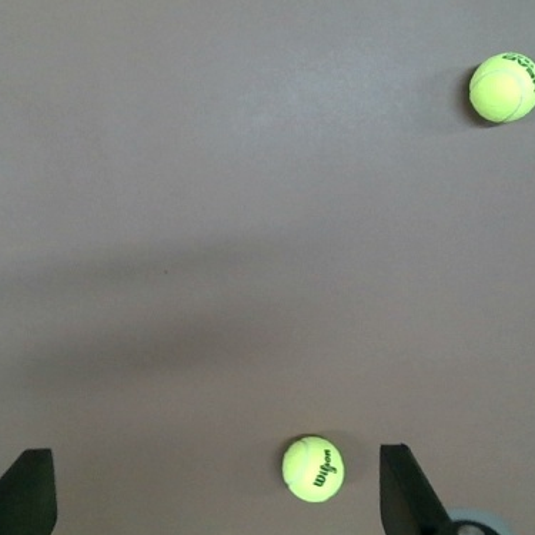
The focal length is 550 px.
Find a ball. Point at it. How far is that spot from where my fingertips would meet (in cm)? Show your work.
Where the fingertips would meet: pixel (218, 454), depth ≈ 16.4 cm
Ball: pixel (505, 83), depth ≈ 52.4 cm
Ahead = object depth − fingertip depth = 52.4 − 16.4 = 36.0 cm
Right of the fingertips ≈ 25.1 cm
Down from the fingertips ≈ -22.2 cm
Total distance = √(ahead² + right² + down²) = √(36.0² + 25.1² + (-22.2)²) = 49.2 cm
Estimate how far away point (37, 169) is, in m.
0.599
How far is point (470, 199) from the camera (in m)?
0.600
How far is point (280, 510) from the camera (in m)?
0.665
